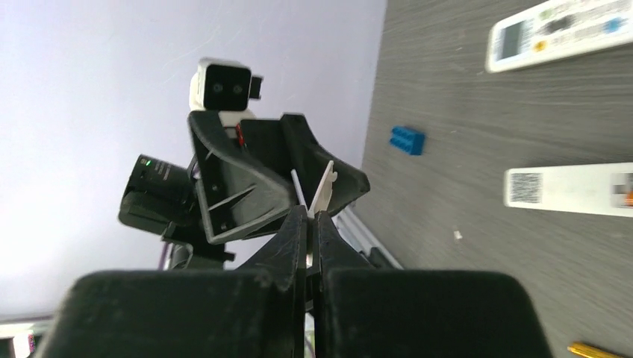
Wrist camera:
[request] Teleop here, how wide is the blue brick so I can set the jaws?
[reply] ~34 mm
